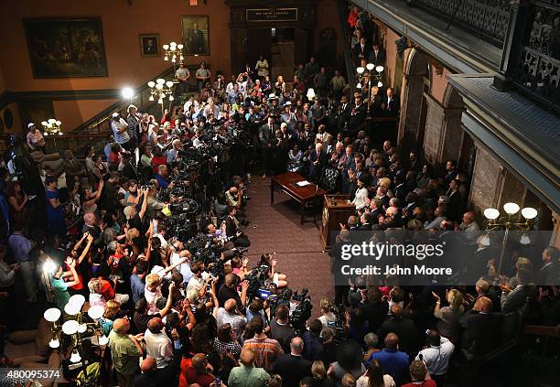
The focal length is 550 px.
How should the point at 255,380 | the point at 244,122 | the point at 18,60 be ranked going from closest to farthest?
1. the point at 255,380
2. the point at 244,122
3. the point at 18,60

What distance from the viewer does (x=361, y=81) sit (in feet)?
49.1

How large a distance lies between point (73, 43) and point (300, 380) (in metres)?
16.7

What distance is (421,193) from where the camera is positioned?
9.45 m

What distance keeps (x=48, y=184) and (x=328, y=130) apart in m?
7.22

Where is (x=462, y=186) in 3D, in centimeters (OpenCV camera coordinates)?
(314, -13, 945)

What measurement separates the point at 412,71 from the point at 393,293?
6.94m

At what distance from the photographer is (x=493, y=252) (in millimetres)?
7848

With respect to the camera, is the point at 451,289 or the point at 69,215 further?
the point at 69,215

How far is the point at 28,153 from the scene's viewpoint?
10469mm

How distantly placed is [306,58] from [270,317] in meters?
14.6

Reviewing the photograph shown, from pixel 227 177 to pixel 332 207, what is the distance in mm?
3338

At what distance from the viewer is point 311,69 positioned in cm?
1772

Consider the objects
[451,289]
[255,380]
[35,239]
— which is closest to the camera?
[255,380]

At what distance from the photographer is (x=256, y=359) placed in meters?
6.09

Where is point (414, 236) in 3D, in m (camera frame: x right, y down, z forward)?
(1.99, 0.64, 8.10)

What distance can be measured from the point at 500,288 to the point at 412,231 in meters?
1.60

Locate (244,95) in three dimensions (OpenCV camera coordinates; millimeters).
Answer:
(-1014, -2818, 15789)

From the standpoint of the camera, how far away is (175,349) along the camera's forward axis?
6.58 metres

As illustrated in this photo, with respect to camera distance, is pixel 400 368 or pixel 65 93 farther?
pixel 65 93

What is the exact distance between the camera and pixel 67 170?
34.8 ft

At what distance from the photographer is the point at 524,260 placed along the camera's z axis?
6.59 meters

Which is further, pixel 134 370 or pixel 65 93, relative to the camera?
pixel 65 93
